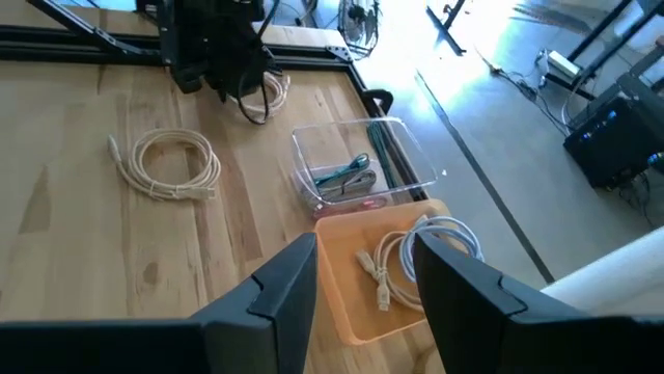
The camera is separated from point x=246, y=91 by 0.596 m.
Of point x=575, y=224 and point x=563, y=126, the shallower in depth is point x=575, y=224.
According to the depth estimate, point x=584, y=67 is 3.176 m from the camera.
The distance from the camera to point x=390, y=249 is 0.591 m.
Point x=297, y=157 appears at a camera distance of 0.666 m.
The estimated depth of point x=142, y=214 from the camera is 0.508 m.
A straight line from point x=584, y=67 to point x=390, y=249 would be 3.654 m long.
